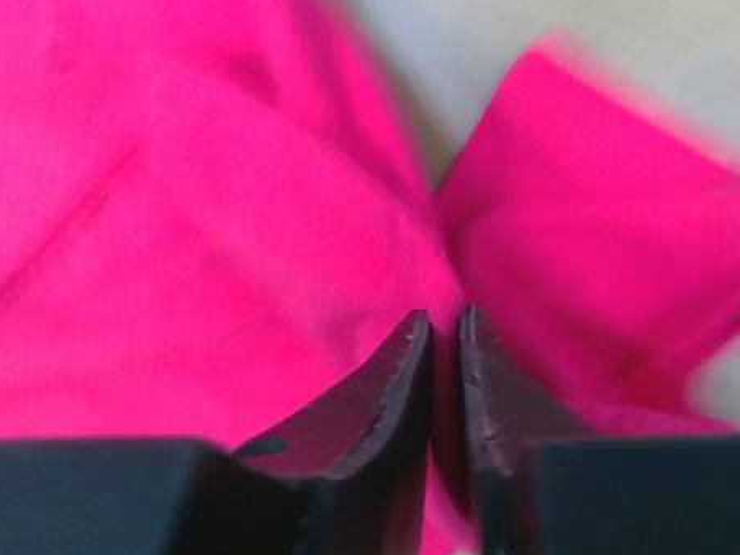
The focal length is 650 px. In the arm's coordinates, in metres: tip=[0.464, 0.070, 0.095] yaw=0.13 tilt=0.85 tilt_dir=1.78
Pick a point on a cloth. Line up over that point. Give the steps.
Cloth: at (194, 215)
Spot straight below the gripper: (464, 296)
Error right in the picture ≈ -0.090 m
Error up in the picture ≈ 0.025 m
Picture right, in the arm's axes = (cos(yaw), sin(yaw)) = (cos(0.13), sin(0.13)) = (0.992, 0.130)
Picture up, in the arm's axes = (-sin(yaw), cos(yaw)) = (-0.130, 0.992)
Move = error right × picture right + error up × picture up = -0.090 × (0.992, 0.130) + 0.025 × (-0.130, 0.992) = (-0.093, 0.013) m
New position = tip + move = (0.464, 0.070) + (-0.093, 0.013) = (0.371, 0.083) m
Distance to move = √((-0.093)² + 0.013²) = 0.094 m
Lined up before moving (within 0.02 m)? 0.094 ≥ 0.02, so no
